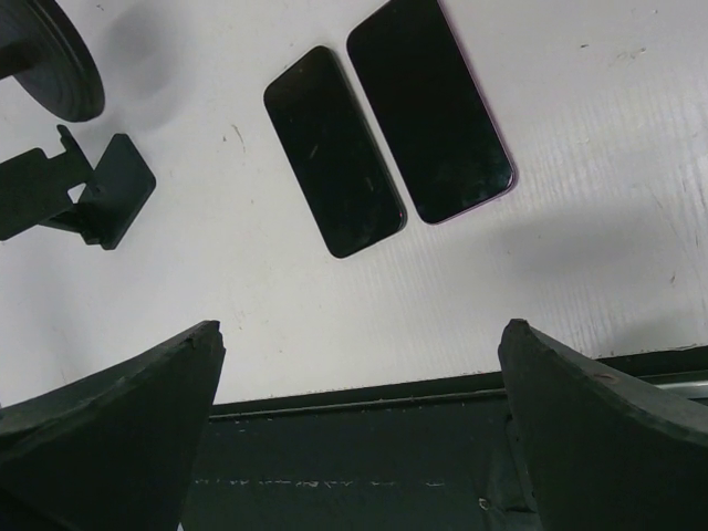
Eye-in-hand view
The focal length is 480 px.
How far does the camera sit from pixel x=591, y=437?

Pixel x=591, y=437 sits about 9.6 cm away.

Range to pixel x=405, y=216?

The depth is 33.9 cm.

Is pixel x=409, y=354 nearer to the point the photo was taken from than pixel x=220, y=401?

Yes

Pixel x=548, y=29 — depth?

I'd estimate 27.5 cm.

